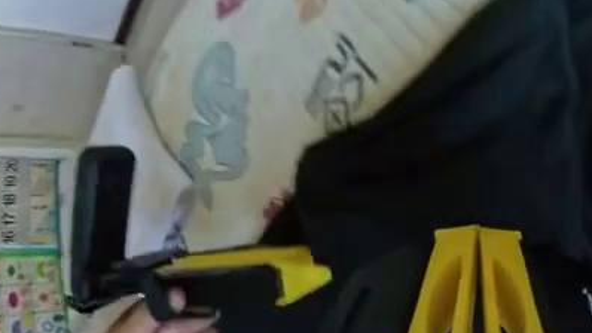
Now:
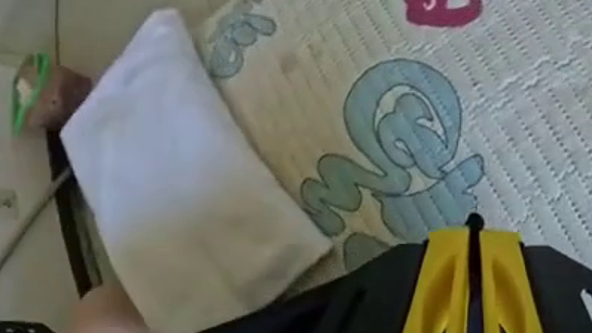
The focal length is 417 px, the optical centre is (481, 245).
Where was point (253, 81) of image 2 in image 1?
[161, 96]
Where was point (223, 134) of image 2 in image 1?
[141, 129]
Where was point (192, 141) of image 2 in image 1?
[125, 138]
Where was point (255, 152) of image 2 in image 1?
[161, 136]
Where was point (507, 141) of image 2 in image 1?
[254, 69]
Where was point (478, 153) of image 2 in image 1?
[242, 85]
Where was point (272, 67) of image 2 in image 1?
[166, 84]
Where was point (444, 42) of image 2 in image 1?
[231, 22]
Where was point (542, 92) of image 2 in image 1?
[269, 25]
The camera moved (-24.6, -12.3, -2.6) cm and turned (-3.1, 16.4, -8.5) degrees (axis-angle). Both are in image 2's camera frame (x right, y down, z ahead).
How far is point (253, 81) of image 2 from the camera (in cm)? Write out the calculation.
In image 1: (161, 96)
Lens distortion: too large to triangulate
Estimated depth ≈ 27.6 cm
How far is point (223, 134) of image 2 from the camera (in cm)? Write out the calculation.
In image 1: (141, 129)
Lens distortion: too large to triangulate
Estimated depth ≈ 25.7 cm
